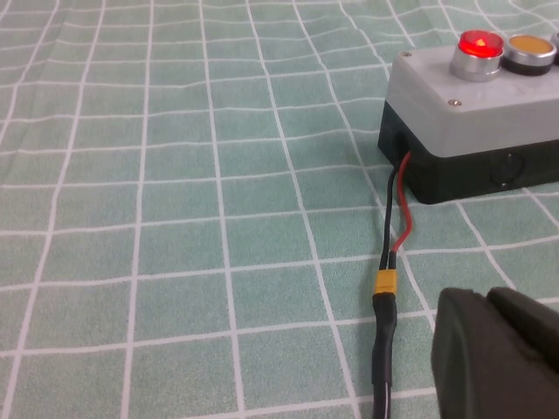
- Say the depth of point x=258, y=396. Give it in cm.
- 22.8 cm
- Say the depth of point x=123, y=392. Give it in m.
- 0.229 m
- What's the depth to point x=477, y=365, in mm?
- 84 mm
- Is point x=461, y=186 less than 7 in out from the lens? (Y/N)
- N
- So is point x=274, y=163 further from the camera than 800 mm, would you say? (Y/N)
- N
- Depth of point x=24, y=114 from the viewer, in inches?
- 15.1 in
